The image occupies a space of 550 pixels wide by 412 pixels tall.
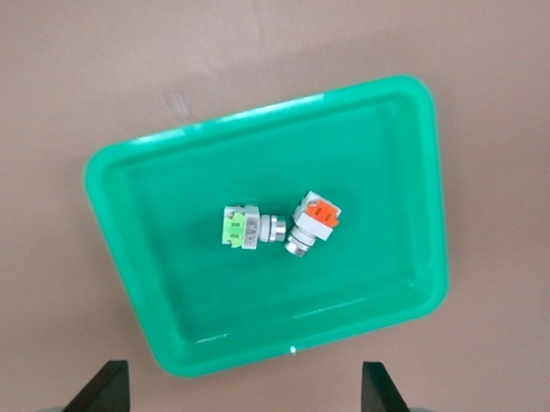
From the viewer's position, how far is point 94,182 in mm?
361

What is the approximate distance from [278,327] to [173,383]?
0.488 feet

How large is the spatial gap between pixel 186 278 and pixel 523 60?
0.418 m

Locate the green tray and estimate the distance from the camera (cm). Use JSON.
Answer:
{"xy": [126, 196], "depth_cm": 39.0}

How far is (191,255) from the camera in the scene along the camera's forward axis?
425 mm

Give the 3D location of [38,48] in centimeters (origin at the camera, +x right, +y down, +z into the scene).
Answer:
(-21.0, -14.0, 35.0)

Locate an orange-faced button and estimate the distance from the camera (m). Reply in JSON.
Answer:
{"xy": [317, 221], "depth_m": 0.400}

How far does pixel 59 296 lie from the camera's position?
1.378ft

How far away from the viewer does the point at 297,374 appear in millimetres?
486

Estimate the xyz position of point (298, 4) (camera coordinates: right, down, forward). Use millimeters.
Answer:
(21, -184, 364)

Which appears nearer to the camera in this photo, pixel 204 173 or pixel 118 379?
pixel 118 379

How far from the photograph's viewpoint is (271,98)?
387 mm

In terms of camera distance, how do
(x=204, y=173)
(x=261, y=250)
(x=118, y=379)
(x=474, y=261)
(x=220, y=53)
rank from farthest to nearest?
(x=474, y=261) > (x=261, y=250) > (x=204, y=173) > (x=220, y=53) > (x=118, y=379)

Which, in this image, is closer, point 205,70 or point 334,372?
point 205,70

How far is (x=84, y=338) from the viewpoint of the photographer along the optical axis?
1.439 feet

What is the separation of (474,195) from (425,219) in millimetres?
69

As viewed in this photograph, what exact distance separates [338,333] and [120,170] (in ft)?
0.962

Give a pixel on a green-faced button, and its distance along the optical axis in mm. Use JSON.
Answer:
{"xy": [239, 229], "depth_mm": 384}

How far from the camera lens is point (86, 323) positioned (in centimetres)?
43.3

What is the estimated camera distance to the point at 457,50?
1.287ft
